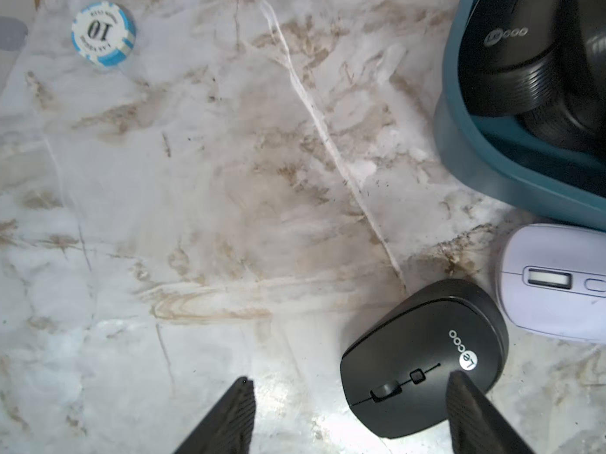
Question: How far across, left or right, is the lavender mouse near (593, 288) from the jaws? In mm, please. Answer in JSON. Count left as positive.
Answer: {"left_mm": -125}

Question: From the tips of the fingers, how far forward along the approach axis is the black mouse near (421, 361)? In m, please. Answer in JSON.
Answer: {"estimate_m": 0.043}

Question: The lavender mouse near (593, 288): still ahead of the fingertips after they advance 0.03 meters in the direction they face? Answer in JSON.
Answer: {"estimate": true}

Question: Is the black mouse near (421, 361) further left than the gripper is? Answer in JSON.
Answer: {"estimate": false}

